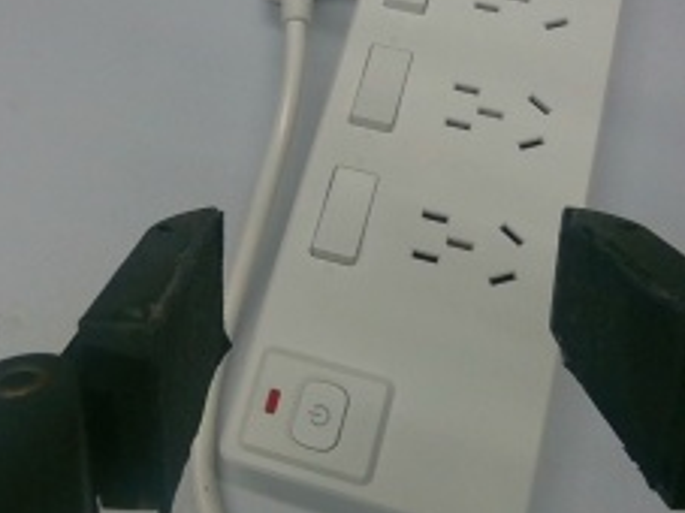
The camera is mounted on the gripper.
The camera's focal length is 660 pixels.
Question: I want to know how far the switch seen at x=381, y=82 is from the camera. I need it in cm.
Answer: 20.8 cm

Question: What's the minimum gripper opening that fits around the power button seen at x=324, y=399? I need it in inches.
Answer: 0.5 in

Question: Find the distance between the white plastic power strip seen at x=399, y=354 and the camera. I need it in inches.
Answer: 7.3 in

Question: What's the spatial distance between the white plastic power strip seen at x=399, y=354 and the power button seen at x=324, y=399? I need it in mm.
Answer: 25 mm

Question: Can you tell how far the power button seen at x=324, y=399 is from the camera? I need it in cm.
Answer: 18.1 cm

